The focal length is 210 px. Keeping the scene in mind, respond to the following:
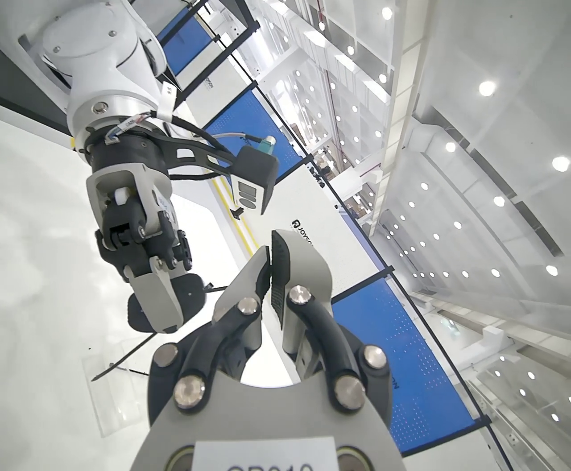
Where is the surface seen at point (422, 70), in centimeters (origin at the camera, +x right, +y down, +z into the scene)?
(171.7, -183.6, 246.4)

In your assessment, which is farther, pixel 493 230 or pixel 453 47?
pixel 493 230

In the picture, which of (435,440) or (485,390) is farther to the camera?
(485,390)

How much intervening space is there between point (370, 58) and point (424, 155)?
1.658 m

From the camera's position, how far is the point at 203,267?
52.0 centimetres

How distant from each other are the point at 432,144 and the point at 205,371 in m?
3.957

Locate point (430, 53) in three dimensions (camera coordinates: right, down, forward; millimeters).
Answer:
(1762, -1980, 2364)

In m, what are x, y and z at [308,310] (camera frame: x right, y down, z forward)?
(0.010, 0.031, 0.075)

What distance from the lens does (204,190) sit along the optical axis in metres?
1.903

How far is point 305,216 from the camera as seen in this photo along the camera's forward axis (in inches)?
60.80

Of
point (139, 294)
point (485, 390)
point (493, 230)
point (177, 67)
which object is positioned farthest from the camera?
point (485, 390)

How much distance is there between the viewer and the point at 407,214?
4.695 metres

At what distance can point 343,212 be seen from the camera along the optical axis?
1.471 meters

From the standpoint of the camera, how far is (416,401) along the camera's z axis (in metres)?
1.489

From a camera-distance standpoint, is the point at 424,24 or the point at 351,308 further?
the point at 424,24

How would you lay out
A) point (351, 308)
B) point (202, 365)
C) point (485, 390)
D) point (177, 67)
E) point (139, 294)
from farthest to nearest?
point (485, 390) > point (177, 67) > point (351, 308) > point (139, 294) > point (202, 365)

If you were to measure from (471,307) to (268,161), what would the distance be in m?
5.689

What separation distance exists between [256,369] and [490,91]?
3244 millimetres

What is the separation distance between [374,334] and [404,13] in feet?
9.442

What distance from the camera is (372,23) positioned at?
2.570 metres

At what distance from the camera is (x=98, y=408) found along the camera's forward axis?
0.220 meters

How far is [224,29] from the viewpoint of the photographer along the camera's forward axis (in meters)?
3.441

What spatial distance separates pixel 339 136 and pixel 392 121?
1873mm
